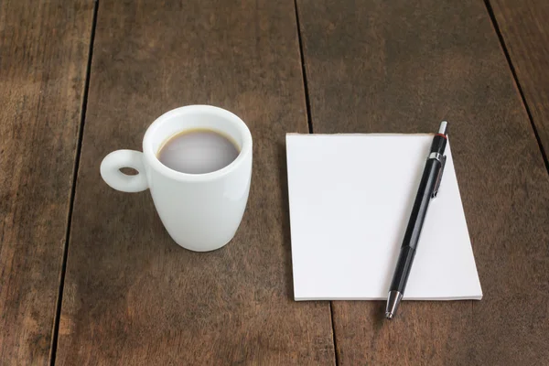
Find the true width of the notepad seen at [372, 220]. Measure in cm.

I'd say 11.4 centimetres.

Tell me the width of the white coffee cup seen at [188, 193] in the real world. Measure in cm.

About 6.5 centimetres, judging by the image.

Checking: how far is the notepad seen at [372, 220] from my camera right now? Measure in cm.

Estimated at 53.7 centimetres.

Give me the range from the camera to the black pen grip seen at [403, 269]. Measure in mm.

I'd say 511 millimetres.

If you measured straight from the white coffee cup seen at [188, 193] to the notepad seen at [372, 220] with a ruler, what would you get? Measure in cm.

Somewhere around 12.4 centimetres.

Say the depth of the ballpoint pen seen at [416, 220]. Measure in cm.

52.8 centimetres, roughly.

